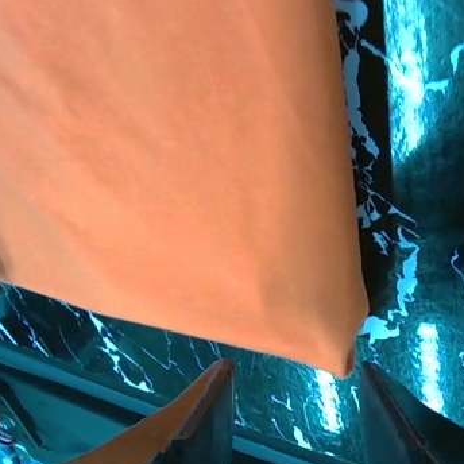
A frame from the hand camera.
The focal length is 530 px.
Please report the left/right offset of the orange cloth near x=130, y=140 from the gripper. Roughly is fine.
5 cm to the left
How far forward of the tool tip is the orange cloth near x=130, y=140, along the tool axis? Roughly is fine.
about 5 cm
